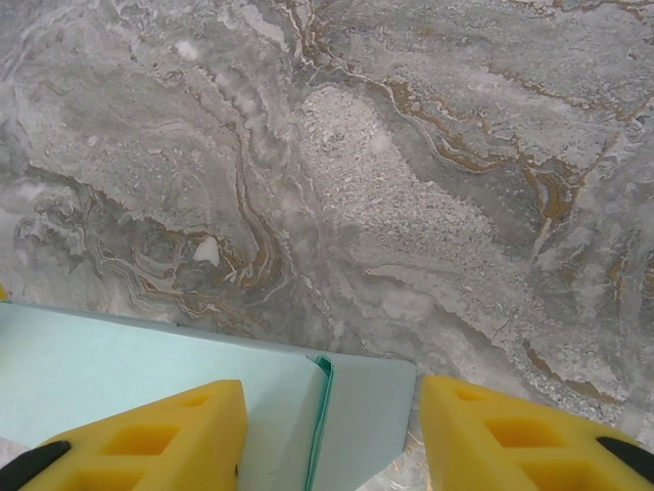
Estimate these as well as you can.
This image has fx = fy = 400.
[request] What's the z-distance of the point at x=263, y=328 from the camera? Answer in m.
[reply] About 0.228 m.
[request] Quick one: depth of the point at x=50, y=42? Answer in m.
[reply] About 0.422 m.
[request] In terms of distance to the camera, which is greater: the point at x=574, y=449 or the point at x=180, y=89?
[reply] The point at x=180, y=89.
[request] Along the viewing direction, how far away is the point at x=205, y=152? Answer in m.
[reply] About 0.283 m.
